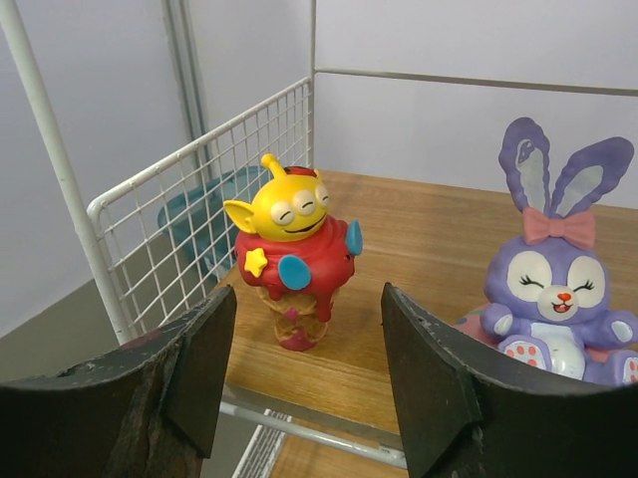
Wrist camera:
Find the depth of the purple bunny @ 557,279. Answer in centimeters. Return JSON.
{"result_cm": 11.9}

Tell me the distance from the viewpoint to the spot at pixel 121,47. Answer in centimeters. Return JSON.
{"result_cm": 56.9}

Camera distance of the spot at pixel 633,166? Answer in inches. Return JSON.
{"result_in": 18.7}

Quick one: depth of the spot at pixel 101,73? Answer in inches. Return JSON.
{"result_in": 21.8}

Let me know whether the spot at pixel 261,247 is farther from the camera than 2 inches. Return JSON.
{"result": true}

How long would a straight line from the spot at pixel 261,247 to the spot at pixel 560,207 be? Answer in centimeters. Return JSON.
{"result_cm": 10.0}

